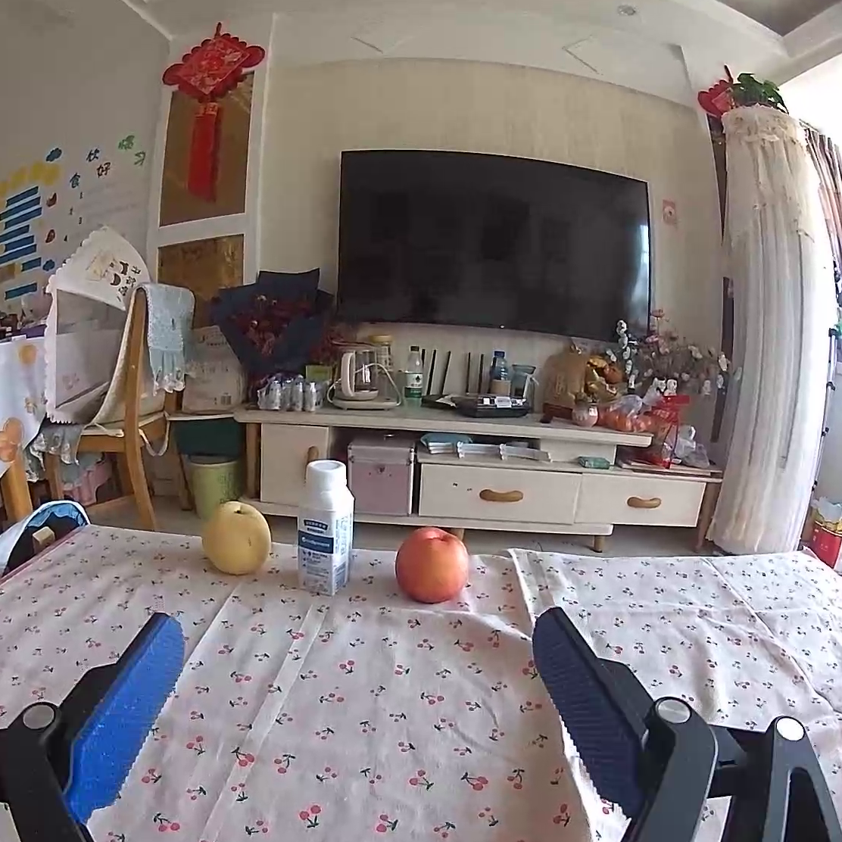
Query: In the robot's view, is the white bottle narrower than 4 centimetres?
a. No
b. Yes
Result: a.
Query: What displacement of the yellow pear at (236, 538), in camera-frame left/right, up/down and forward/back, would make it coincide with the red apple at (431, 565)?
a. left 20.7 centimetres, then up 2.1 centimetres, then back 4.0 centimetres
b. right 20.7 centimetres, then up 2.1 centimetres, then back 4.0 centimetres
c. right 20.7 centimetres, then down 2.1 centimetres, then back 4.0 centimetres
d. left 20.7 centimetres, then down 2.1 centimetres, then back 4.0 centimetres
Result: c.
